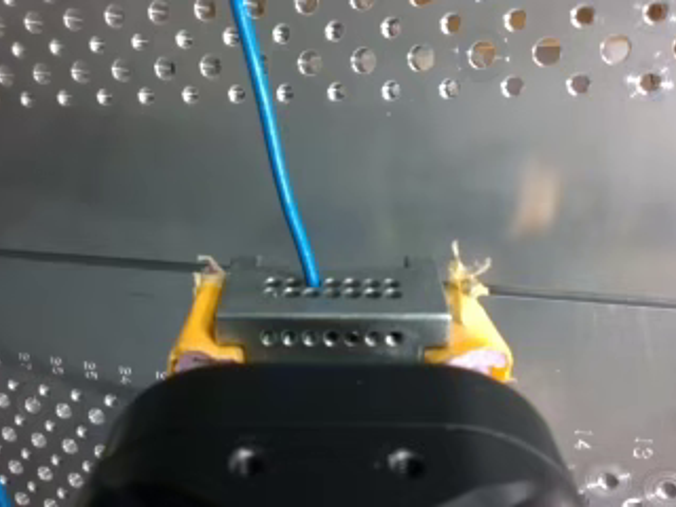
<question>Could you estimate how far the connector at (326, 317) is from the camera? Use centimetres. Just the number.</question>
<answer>11.5</answer>
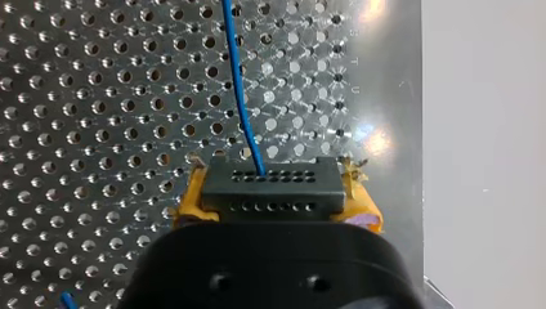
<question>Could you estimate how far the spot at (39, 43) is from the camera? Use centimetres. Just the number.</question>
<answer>27.8</answer>
